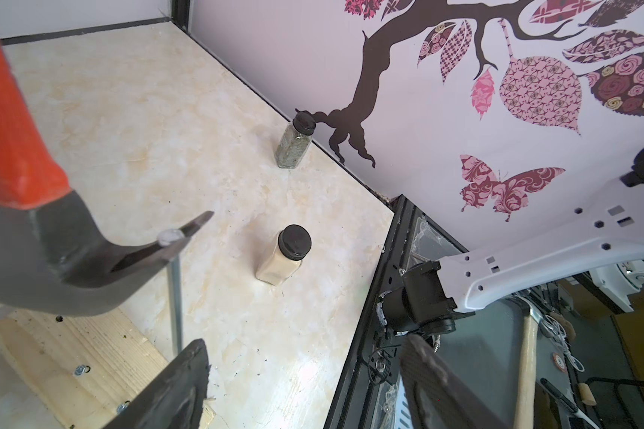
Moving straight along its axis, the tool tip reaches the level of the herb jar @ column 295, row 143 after 16in.
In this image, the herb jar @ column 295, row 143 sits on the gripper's left.
